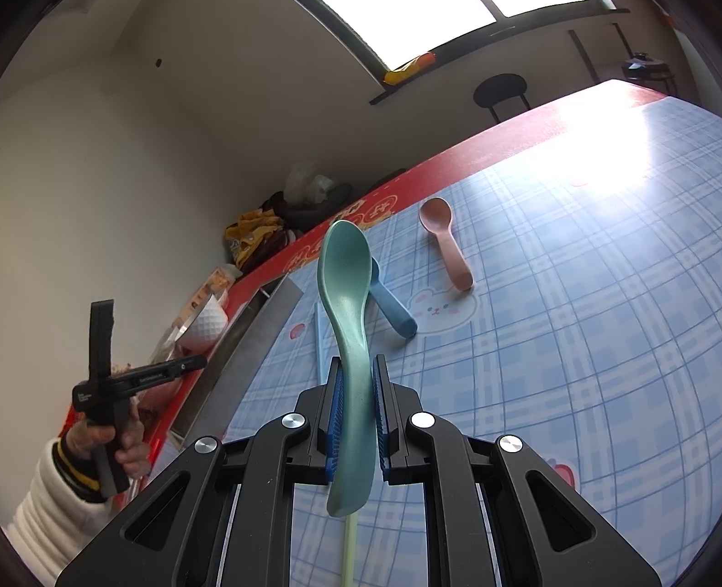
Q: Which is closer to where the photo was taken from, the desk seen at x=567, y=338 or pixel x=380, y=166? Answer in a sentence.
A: Depth-wise, of the desk seen at x=567, y=338 and pixel x=380, y=166, the nearer is the desk seen at x=567, y=338.
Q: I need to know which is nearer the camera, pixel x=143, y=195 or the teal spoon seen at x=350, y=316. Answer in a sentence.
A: In the depth comparison of pixel x=143, y=195 and the teal spoon seen at x=350, y=316, the closer one is the teal spoon seen at x=350, y=316.
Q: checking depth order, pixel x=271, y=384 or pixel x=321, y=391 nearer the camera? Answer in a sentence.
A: Of pixel x=271, y=384 and pixel x=321, y=391, the shallower in depth is pixel x=321, y=391.
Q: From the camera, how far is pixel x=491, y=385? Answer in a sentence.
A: From the viewpoint of this photo, pixel x=491, y=385 is 0.13 m away.
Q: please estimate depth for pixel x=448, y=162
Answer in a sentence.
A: The depth of pixel x=448, y=162 is 0.43 m.
